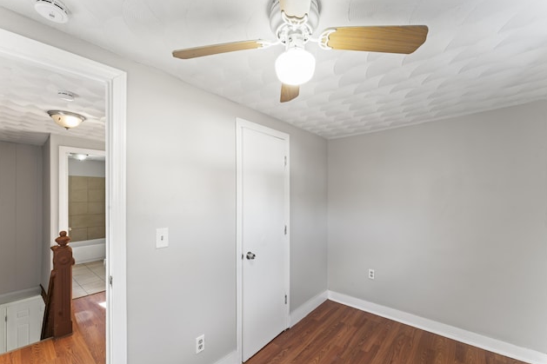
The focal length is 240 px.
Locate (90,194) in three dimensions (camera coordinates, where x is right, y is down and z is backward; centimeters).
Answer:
(-417, 28, -537)

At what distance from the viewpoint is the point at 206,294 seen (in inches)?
71.4

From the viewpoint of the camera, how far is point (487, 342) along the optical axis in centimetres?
222

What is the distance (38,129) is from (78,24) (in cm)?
255

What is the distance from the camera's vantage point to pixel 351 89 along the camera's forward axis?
183cm

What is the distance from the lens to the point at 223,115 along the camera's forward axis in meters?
1.97

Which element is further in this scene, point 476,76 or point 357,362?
point 357,362

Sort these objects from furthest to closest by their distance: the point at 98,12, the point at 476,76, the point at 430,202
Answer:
the point at 430,202
the point at 476,76
the point at 98,12

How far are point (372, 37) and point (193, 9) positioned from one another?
29.7 inches

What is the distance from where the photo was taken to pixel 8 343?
129 inches

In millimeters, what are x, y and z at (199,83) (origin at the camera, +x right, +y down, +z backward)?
(-540, -718, -1728)

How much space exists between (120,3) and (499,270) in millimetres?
3376

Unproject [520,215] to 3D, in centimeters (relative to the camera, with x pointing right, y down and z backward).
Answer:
(221, 30, -210)

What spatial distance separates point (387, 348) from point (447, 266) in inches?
40.9

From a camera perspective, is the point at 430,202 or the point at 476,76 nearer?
the point at 476,76

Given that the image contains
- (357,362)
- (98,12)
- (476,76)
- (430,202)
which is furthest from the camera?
(430,202)

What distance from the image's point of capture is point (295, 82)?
0.93 meters

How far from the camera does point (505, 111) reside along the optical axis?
2.17 meters

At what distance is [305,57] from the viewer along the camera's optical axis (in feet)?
2.87

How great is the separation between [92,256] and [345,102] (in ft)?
19.6

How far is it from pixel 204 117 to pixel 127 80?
55cm

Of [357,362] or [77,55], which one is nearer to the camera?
[77,55]

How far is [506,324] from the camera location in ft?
7.03
